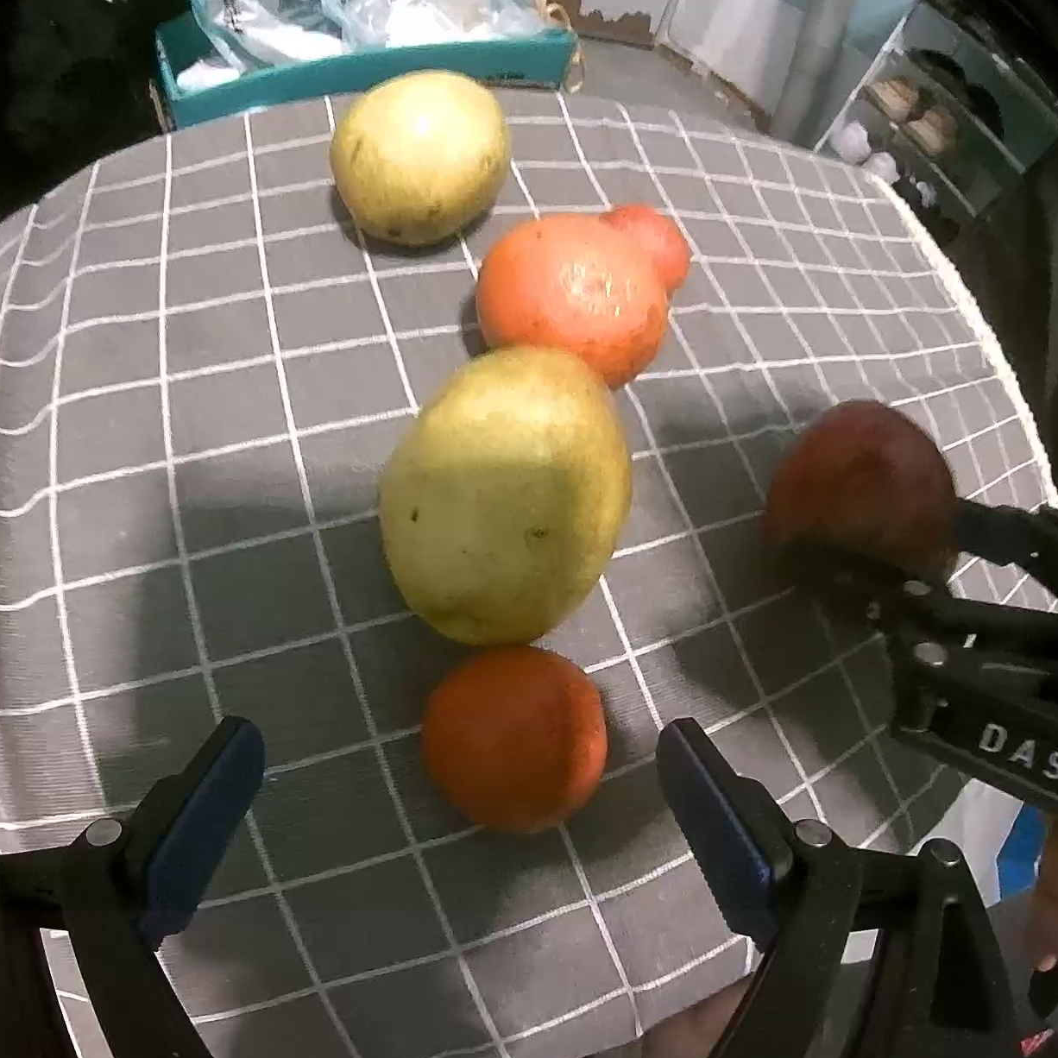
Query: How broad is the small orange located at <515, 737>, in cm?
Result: Approximately 4.3 cm
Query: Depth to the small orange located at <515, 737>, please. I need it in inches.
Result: Approximately 4.3 in
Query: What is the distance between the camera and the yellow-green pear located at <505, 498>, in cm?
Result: Approximately 10.3 cm
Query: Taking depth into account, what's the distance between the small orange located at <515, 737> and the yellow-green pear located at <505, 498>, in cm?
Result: Approximately 5.0 cm
